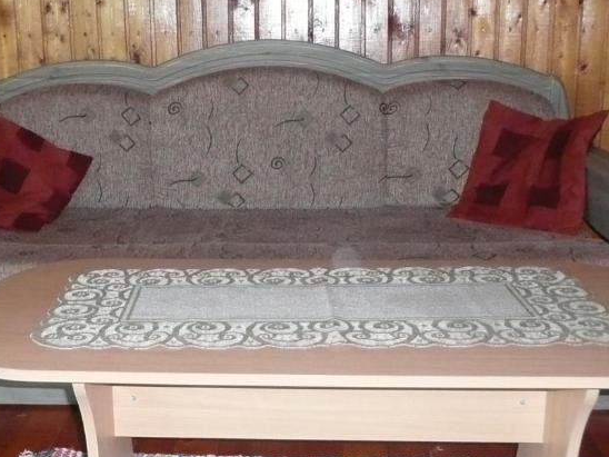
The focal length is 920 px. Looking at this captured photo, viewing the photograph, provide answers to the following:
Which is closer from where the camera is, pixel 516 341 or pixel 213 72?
pixel 516 341

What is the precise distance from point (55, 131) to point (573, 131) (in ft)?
5.47

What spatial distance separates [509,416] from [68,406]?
1295 millimetres

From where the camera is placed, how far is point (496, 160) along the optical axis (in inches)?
116

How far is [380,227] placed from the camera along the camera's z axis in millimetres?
2746

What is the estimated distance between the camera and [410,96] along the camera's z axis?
3.15m

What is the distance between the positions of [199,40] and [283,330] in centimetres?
195

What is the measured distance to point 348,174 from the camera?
308 cm

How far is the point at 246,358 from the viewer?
1.46 metres

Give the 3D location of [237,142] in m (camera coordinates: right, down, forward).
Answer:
(-0.23, -0.29, 3.09)

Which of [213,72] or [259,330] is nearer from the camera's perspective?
[259,330]

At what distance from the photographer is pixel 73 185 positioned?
2.94 m

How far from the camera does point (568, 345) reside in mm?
1545

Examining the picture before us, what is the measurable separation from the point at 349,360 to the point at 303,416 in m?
0.39

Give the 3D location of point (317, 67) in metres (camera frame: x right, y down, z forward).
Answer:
(0.04, -0.56, 3.23)

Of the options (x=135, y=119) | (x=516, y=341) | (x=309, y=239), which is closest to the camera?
(x=516, y=341)

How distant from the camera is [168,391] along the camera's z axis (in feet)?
5.74

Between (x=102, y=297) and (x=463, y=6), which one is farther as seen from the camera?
(x=463, y=6)

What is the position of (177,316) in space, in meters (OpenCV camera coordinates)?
(-0.23, 0.16, 1.65)

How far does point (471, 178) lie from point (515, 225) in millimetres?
263

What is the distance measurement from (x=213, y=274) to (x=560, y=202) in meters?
1.23

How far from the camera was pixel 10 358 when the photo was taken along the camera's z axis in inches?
56.6

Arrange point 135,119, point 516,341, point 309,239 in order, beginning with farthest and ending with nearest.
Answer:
point 135,119
point 309,239
point 516,341
